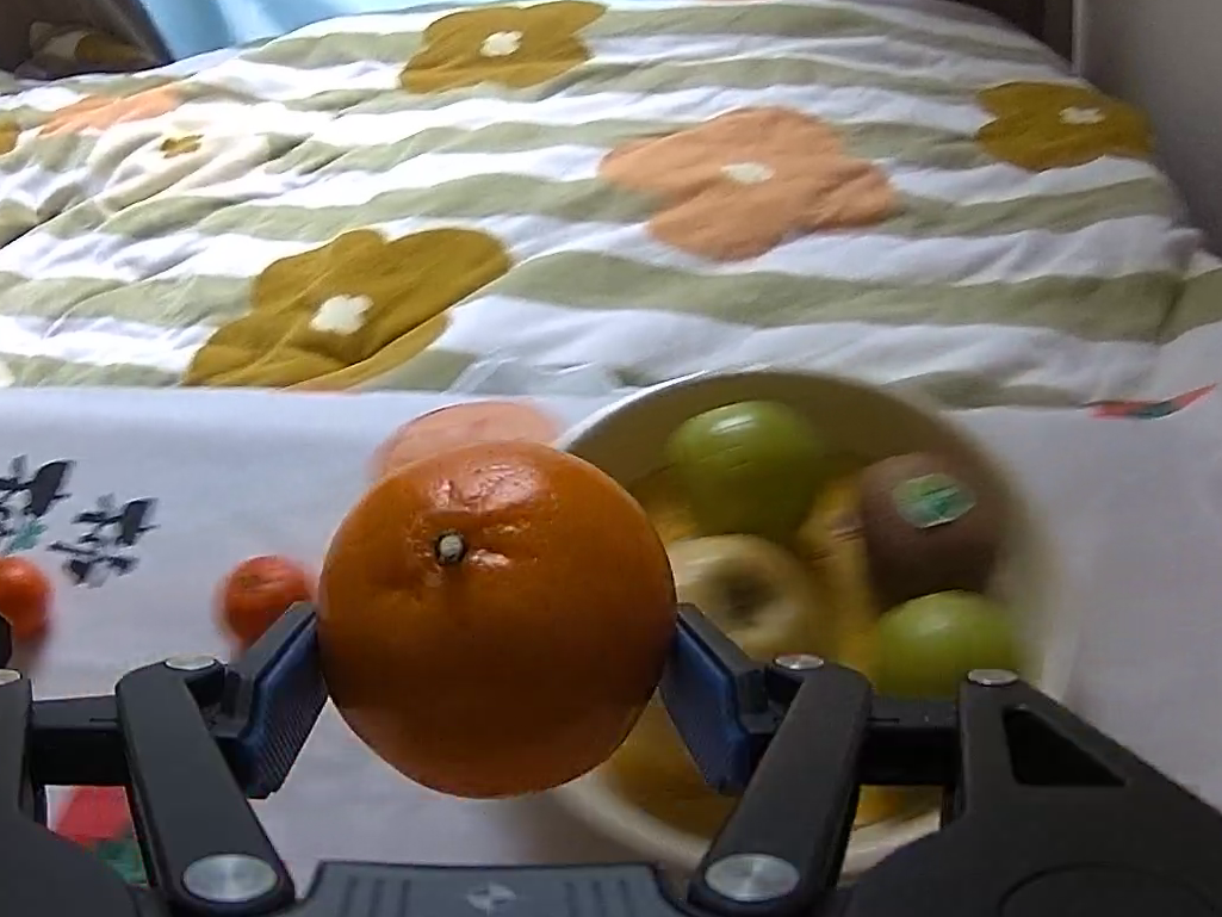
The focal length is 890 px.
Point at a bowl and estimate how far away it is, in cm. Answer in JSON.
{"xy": [863, 422], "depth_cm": 32.7}
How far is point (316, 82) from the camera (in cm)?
118.3
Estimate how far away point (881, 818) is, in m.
0.201
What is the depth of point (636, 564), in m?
0.120
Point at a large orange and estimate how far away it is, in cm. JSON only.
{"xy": [498, 589], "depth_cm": 11.3}
